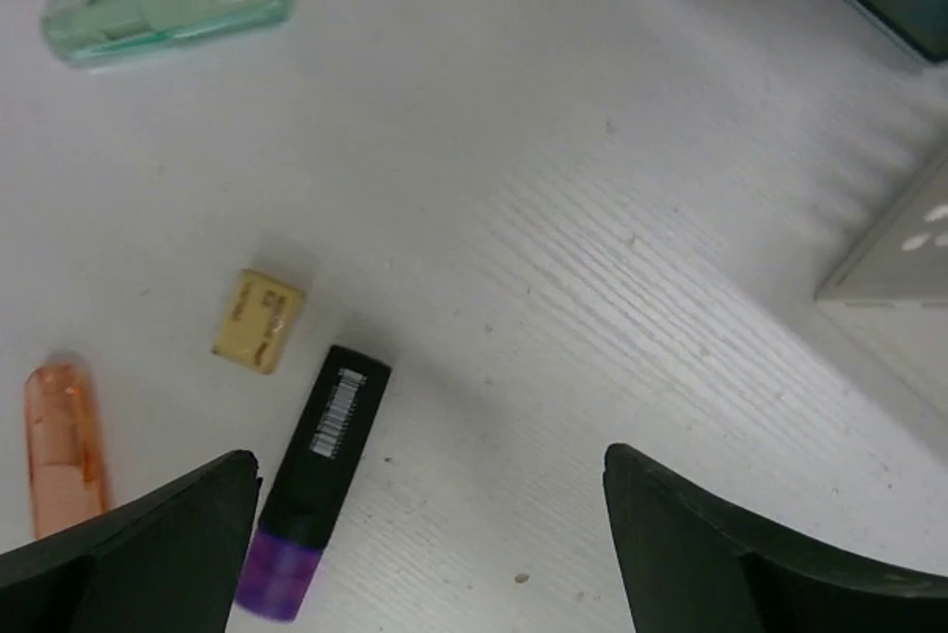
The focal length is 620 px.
The estimated depth of the small tan block from the camera is 0.22 m.
The photo places the green highlighter at (85,32) at a depth of 0.21 m.
The lateral shift required before the jaws line up with the green highlighter at (85,32) is 0.12 m left.
For the fingers to line up with the small tan block, the hand should shift 0.06 m left.
The lateral offset of the orange highlighter at (67,477) from the gripper fingertips is 0.14 m left.
Along the tool axis, the purple highlighter at (320,460) sits beyond the tool tip by 0.04 m.
